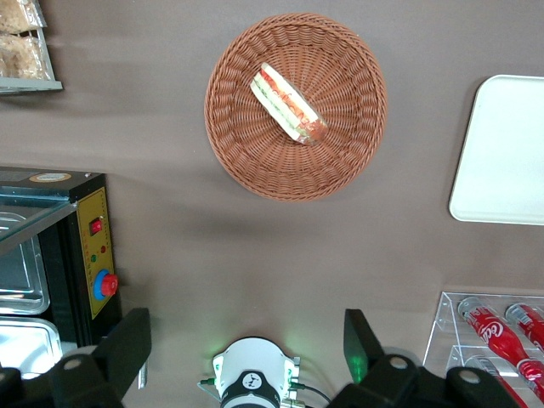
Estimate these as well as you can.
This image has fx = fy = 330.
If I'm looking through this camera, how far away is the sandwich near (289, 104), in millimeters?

The depth is 478 mm.

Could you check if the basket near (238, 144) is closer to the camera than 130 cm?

Yep.

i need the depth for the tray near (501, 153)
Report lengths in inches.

The tray near (501, 153) sits about 23.7 in away.

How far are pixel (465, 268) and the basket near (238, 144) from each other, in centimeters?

It's about 52.9 cm.

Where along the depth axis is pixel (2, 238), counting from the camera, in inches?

Close to 14.9 in.

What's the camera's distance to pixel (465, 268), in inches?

26.9 in or so.

